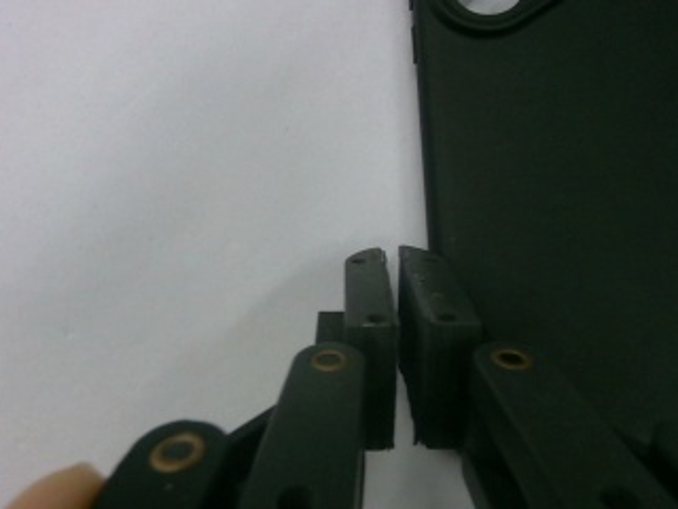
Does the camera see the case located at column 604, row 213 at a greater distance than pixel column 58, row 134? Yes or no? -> no
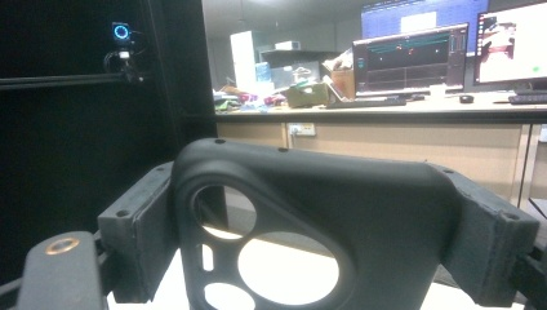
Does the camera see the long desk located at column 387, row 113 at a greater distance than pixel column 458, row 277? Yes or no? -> yes
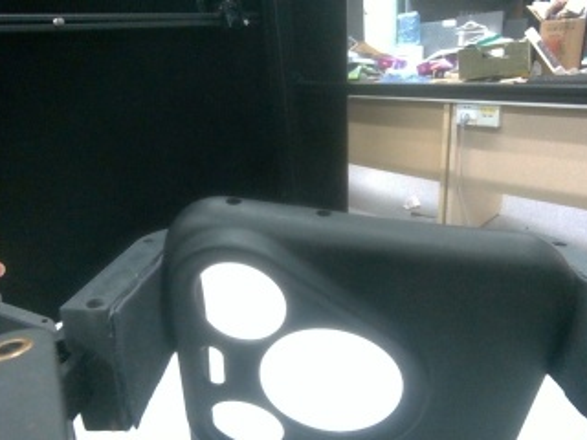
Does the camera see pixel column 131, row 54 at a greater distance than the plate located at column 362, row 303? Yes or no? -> yes
